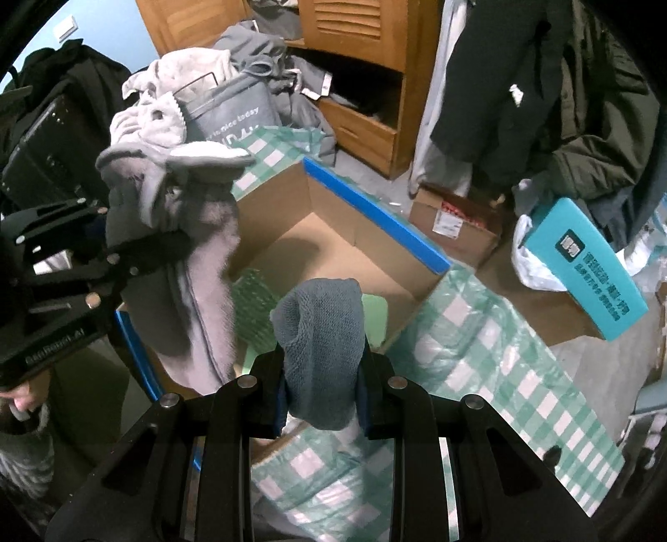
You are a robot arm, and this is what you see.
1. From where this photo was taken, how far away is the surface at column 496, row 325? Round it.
27 cm
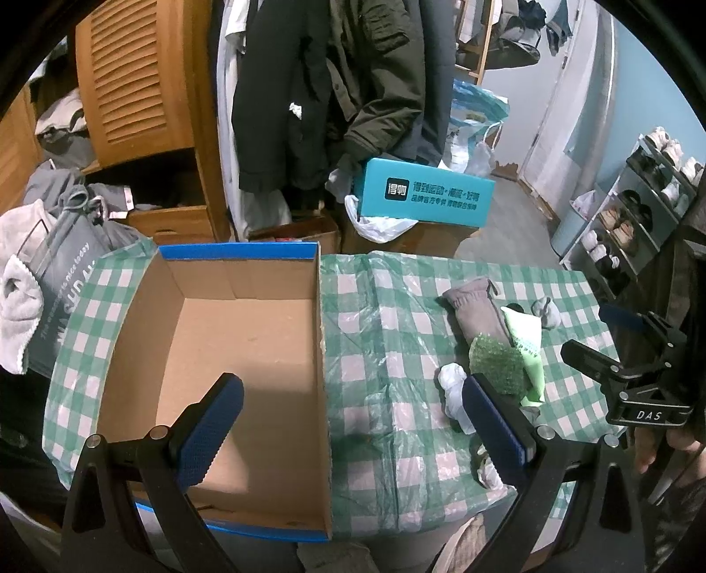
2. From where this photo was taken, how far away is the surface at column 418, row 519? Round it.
22 cm
